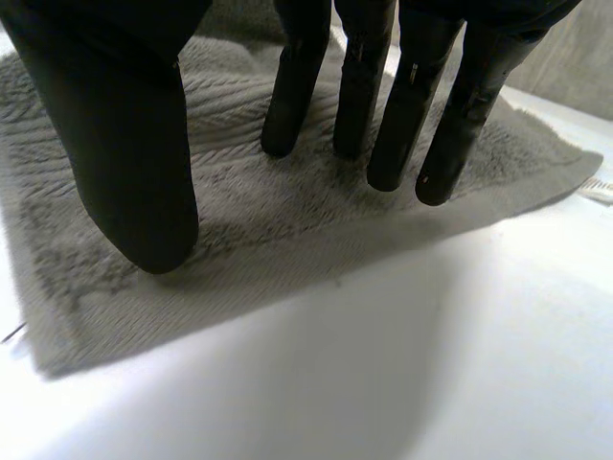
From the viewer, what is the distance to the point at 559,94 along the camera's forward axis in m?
0.593

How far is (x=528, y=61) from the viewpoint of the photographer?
24.05 inches

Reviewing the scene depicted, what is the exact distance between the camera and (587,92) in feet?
1.865

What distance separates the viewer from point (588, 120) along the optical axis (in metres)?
0.546

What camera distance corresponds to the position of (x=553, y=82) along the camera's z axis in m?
0.595
